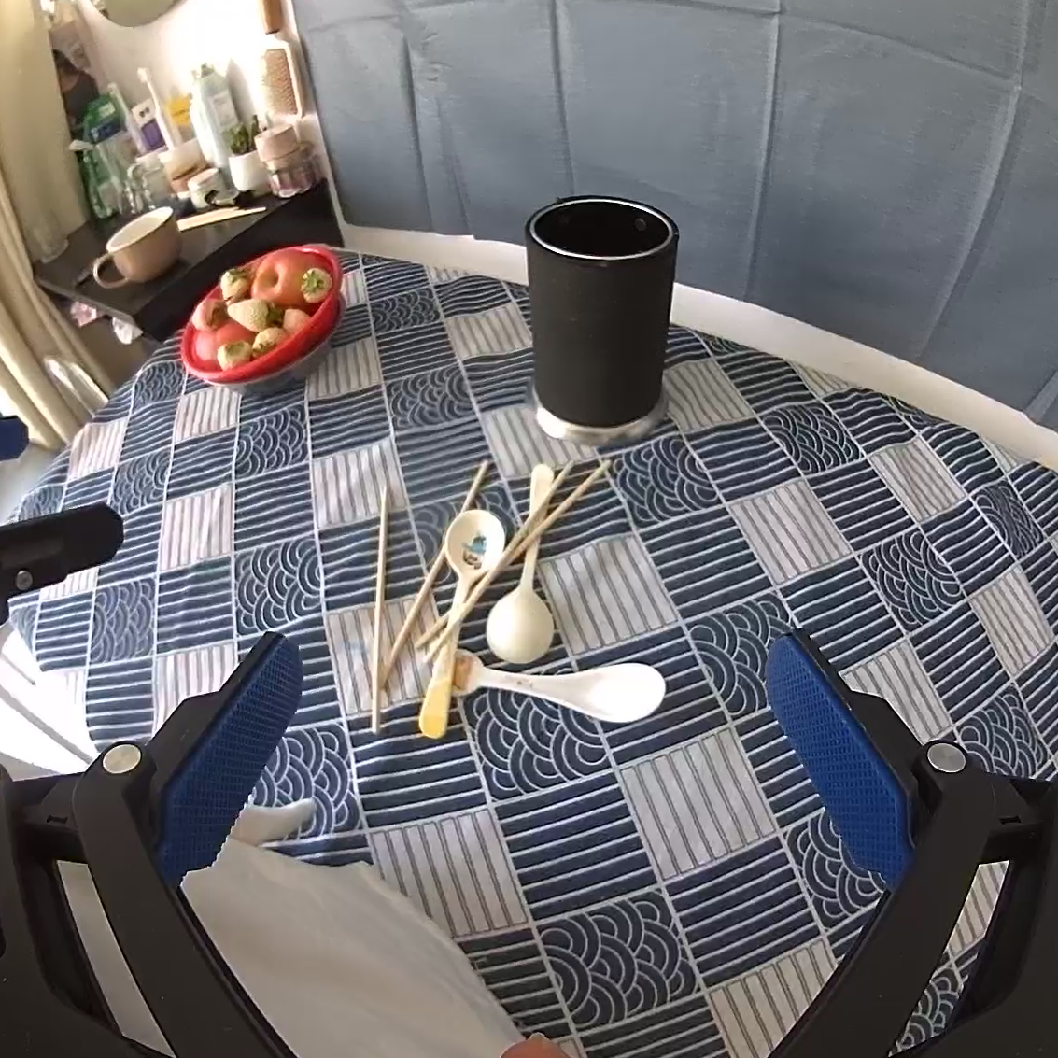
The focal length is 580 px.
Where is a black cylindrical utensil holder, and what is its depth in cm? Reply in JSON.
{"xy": [619, 261], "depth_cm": 33.8}
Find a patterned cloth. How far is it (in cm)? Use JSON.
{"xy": [655, 894], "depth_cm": 24.6}
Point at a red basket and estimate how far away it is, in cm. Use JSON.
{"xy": [323, 320], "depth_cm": 47.6}
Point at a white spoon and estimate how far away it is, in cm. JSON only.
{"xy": [613, 692], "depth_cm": 31.1}
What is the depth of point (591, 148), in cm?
51.0
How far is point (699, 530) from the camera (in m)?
0.396
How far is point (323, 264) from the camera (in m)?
0.513
